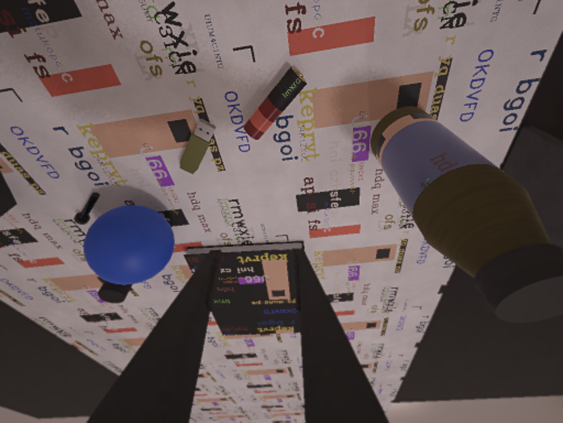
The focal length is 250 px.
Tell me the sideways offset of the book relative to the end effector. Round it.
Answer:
left: 2cm
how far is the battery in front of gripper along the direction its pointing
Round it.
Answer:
9cm
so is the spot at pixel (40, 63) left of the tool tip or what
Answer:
yes
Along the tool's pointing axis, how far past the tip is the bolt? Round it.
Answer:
10cm
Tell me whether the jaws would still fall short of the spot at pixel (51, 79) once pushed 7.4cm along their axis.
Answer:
yes
